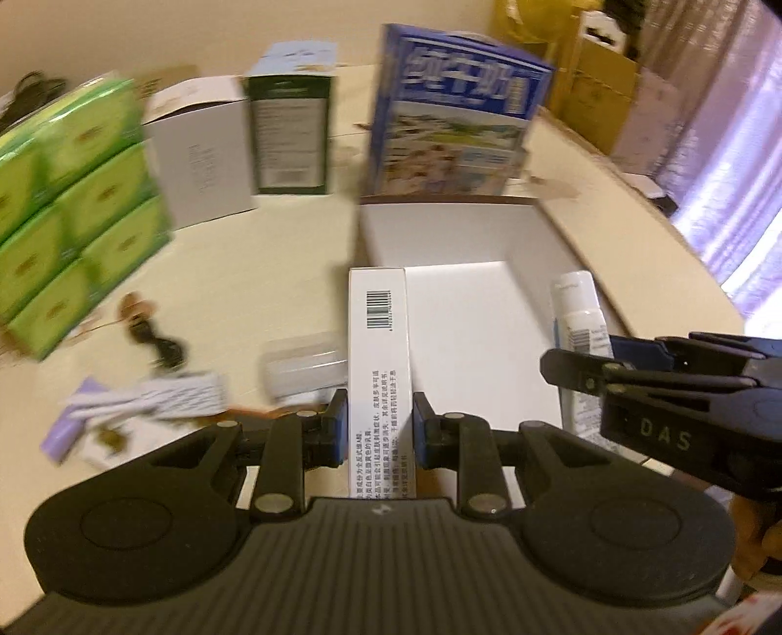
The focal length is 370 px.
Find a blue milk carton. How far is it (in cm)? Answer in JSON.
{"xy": [457, 100], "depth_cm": 41.6}
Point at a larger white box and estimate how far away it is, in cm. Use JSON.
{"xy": [196, 124], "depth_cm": 37.3}
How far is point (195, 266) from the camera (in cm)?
43.9
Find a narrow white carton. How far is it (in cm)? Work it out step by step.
Position in the image: (379, 355)
Edge pixels: (348, 383), (411, 382)
Size in the image = √((411 − 348)² + (383 − 382)²) = 63 px
Actual size ≈ 2.4 cm
Depth = focal length × actual size ÷ size in the image = 370 × 2.4 ÷ 63 = 14.1 cm
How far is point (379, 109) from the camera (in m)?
0.457
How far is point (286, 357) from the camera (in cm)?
37.9
